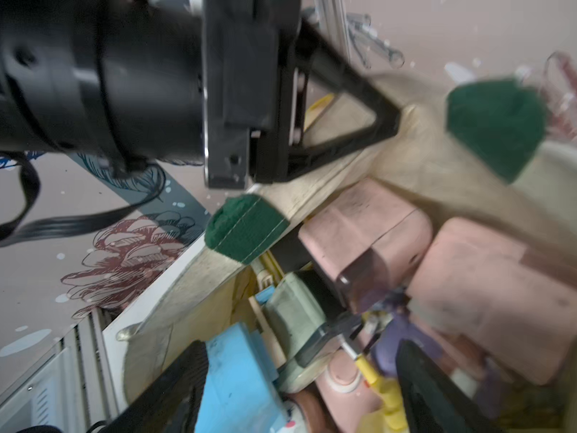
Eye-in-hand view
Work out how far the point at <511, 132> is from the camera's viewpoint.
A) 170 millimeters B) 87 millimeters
B
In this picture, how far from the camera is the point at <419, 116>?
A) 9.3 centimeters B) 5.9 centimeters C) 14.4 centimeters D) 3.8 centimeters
C
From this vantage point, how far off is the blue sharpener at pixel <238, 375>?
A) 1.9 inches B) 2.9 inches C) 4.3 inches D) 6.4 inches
D
